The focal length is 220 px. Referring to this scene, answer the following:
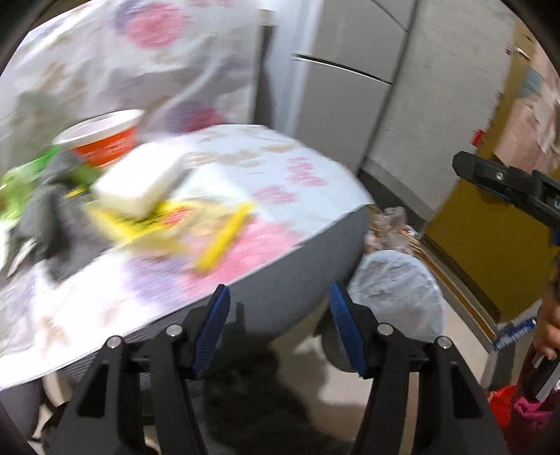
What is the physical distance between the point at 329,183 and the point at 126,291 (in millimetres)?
245

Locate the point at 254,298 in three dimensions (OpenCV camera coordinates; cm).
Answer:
(-1.9, 4.7, 15.6)

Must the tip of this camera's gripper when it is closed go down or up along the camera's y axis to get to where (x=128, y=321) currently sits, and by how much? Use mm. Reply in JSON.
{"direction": "down", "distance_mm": 26}

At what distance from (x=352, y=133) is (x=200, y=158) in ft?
2.089

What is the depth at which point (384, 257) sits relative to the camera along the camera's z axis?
0.475 m

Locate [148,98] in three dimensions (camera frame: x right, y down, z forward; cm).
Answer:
(-23.2, -24.5, 27.3)

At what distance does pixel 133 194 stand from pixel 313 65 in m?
0.481

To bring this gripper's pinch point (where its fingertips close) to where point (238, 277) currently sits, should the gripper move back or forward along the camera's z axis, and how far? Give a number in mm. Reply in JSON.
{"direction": "forward", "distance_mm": 31}

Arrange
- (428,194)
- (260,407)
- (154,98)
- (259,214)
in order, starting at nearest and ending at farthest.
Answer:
1. (260,407)
2. (259,214)
3. (154,98)
4. (428,194)

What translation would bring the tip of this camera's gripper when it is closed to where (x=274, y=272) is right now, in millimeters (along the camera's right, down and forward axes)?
(-4, -5, 41)

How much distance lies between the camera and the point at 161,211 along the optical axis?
0.194m

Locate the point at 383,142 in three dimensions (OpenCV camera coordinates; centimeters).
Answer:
(49.2, -44.0, 86.9)

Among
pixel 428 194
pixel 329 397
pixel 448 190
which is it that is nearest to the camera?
pixel 329 397

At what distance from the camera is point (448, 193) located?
71.8cm

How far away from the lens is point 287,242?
192 millimetres

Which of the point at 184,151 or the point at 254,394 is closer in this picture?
the point at 254,394

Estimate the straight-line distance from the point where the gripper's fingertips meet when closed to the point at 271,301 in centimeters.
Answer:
3.3

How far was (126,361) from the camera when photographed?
2.03 inches

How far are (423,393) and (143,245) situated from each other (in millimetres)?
205

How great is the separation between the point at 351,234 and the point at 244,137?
0.244 m

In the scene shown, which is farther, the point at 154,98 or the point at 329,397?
the point at 329,397

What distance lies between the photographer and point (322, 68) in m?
0.408

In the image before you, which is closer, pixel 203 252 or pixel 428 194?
pixel 203 252

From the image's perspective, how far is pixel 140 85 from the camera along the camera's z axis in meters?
0.244

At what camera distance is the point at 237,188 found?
0.771 ft

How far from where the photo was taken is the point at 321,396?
1.547 ft

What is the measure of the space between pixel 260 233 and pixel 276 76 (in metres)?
0.511
